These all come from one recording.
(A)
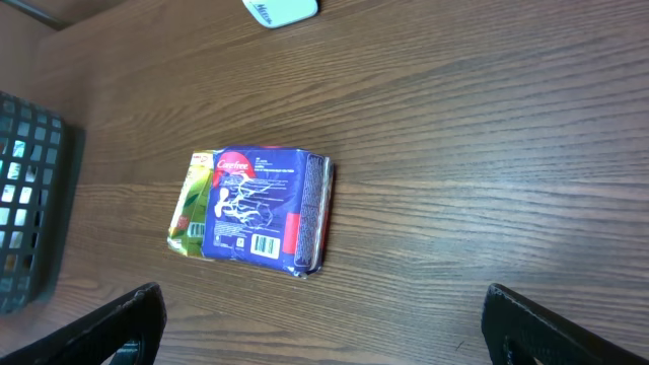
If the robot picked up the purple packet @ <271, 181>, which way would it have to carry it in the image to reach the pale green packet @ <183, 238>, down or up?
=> Down.
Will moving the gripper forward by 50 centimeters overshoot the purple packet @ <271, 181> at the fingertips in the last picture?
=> Yes.
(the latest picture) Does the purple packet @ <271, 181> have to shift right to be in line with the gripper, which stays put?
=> Yes.
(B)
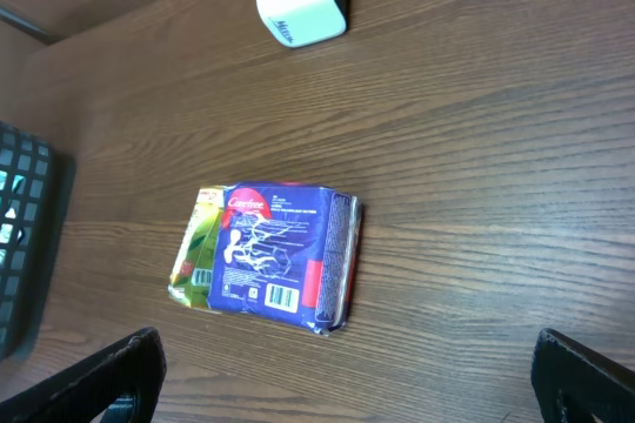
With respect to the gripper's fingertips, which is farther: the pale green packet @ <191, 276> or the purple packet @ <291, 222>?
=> The pale green packet.
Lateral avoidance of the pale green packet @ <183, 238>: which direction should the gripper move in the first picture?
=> Right.
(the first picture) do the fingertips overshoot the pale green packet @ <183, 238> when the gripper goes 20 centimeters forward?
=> No.
